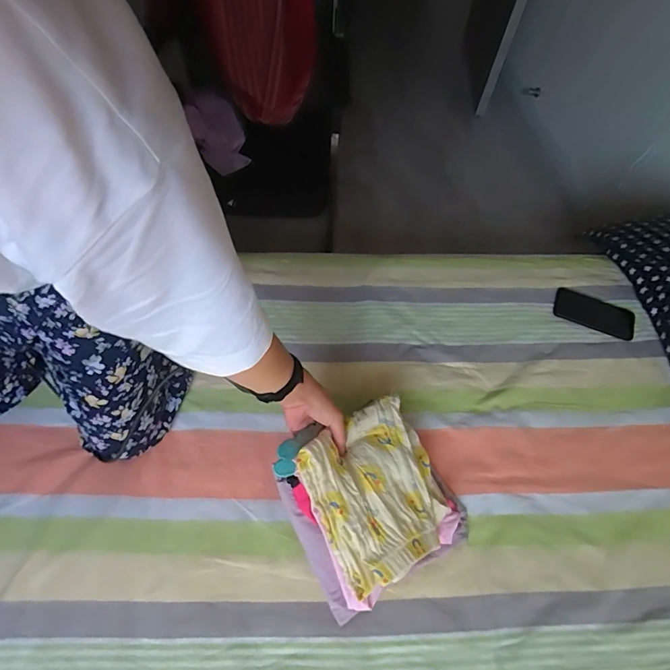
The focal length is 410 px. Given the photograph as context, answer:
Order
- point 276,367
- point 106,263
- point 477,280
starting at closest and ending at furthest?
1. point 106,263
2. point 276,367
3. point 477,280

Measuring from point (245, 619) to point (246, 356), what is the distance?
17.79 inches

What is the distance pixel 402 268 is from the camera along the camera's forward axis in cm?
94.3

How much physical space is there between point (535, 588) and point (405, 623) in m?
0.207

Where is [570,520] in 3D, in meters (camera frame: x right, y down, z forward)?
(0.388, 0.306, 0.678)

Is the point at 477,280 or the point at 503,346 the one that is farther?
the point at 477,280

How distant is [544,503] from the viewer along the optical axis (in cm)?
68.7

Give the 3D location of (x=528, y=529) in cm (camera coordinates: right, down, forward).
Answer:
(31.2, 31.4, 66.5)

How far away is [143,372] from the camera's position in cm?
60.4

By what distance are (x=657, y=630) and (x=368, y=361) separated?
592 millimetres

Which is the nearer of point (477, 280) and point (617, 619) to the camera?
point (617, 619)

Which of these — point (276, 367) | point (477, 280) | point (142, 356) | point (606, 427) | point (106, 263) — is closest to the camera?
point (106, 263)

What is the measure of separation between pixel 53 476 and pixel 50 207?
64.6 cm

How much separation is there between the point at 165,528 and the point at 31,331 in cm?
34.6

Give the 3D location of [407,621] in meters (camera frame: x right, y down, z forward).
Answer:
(0.104, 0.409, 0.588)

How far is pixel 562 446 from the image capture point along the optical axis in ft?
2.419

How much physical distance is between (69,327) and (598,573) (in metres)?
0.844

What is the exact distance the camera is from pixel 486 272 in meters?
0.954

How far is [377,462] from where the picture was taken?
24.02 inches

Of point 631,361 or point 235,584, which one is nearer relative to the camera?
point 235,584

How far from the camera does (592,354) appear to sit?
852 millimetres

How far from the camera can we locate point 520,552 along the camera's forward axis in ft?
2.119

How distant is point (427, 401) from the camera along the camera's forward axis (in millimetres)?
774
